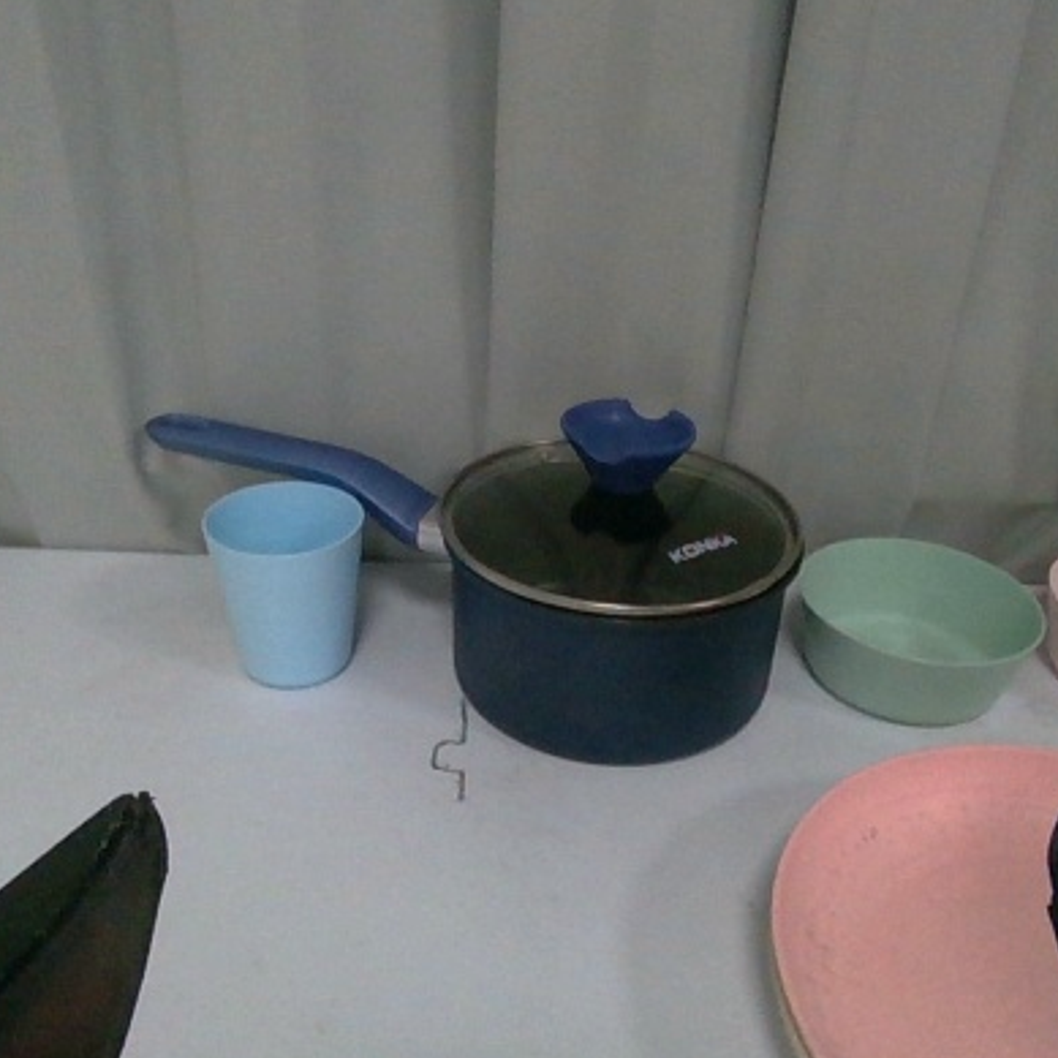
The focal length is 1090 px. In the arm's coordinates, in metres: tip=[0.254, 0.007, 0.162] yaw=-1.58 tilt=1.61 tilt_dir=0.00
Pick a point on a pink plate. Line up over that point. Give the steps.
Pink plate: at (936, 1029)
Where the gripper would land: below the picture
Offset right in the picture ≈ 0.155 m
Offset up in the picture ≈ 0.176 m
Picture right, in the arm's axes = (cos(yaw), sin(yaw)) = (cos(-1.58), sin(-1.58)) = (-0.009, -1.000)
Picture up, in the arm's axes = (-sin(yaw), cos(yaw)) = (1.000, -0.009)
Move = offset right × picture right + offset up × picture up = 0.155 × (-0.009, -1.000) + 0.176 × (1.000, -0.009) = (0.175, -0.157) m
New position = tip + move = (0.254, 0.007) + (0.175, -0.157) = (0.429, -0.150) m
Length of the move = √(0.175² + (-0.157)²) = 0.235 m
Lined up before moving (within 0.02 m)? 0.235 ≥ 0.02, so no
